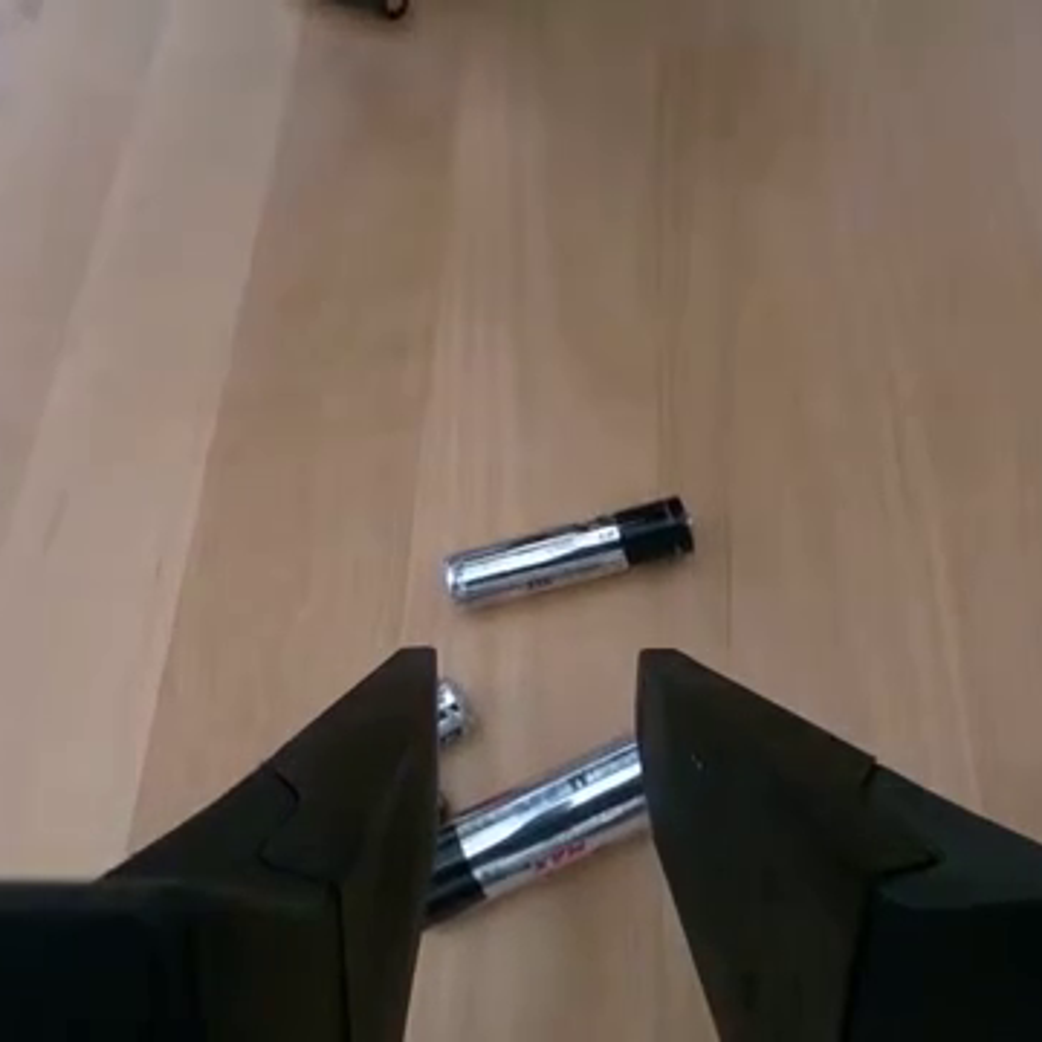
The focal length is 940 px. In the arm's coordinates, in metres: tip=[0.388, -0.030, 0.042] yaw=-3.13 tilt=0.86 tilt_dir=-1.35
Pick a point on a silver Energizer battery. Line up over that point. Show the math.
Silver Energizer battery: at (528, 835)
Going straight down, the gripper lands at: (597, 774)
Offset right in the picture ≈ -0.011 m
Offset up in the picture ≈ -0.009 m
Picture right, in the arm's axes = (cos(yaw), sin(yaw)) = (cos(-3.13), sin(-3.13)) = (-1.000, -0.012)
Picture up, in the arm's axes = (-sin(yaw), cos(yaw)) = (0.012, -1.000)
Move = offset right * picture right + offset up * picture up = -0.011 * (-1.000, -0.012) + (-0.009) * (0.012, -1.000) = (0.011, 0.009) m
New position = tip + move = (0.388, -0.030) + (0.011, 0.009) = (0.399, -0.021) m
Distance to move = sqrt(0.011^2 + 0.009^2) = 0.014 m
Lined up before moving (within 0.02 m)? 0.014 < 0.02, so yes
